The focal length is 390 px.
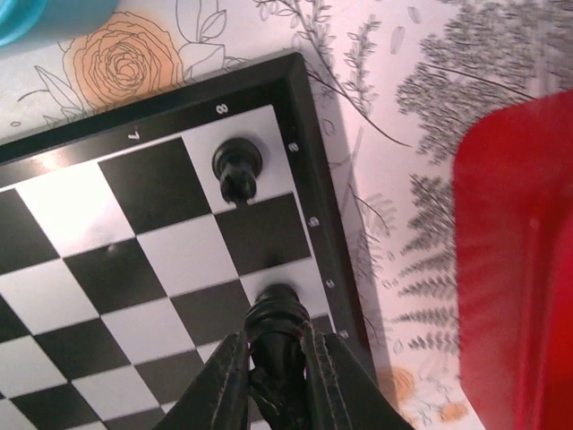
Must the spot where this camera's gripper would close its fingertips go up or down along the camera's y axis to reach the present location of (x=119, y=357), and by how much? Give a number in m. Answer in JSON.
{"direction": "down", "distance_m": 0.032}

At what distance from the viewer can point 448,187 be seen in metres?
0.17

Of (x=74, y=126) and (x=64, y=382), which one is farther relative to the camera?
(x=64, y=382)

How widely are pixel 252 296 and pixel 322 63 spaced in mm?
99

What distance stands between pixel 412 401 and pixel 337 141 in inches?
6.97

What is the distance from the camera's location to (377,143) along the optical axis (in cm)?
15.7

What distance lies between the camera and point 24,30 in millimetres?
81

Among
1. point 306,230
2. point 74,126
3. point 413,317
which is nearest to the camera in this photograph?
point 74,126

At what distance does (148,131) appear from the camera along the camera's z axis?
0.424ft

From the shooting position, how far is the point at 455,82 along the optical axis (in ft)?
0.49

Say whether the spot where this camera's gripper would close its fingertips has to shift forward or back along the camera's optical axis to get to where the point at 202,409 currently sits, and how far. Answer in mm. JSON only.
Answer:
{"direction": "back", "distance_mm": 37}

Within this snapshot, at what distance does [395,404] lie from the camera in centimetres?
23.8

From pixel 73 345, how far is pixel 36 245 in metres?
0.05

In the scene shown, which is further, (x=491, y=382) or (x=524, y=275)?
(x=491, y=382)

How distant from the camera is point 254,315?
0.322 feet

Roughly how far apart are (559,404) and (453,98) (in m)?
0.20

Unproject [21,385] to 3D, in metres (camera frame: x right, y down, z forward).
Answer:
(-0.127, 0.081, 0.177)

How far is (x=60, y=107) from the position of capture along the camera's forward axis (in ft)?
0.45

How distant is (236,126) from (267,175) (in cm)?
2.1

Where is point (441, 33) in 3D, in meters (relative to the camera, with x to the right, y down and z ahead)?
(0.056, -0.066, 0.140)

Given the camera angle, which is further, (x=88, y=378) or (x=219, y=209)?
(x=88, y=378)

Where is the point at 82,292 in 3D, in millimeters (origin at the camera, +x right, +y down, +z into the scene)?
(-85, 32, 157)

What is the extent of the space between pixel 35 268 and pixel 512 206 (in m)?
0.18

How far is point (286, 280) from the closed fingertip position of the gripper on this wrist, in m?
0.07

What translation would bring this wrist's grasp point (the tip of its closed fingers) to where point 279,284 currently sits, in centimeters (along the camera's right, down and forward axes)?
(-0.2, -0.5, 7.0)

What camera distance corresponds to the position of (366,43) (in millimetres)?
139

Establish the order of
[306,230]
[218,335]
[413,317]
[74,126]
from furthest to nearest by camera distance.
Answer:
[413,317]
[218,335]
[306,230]
[74,126]
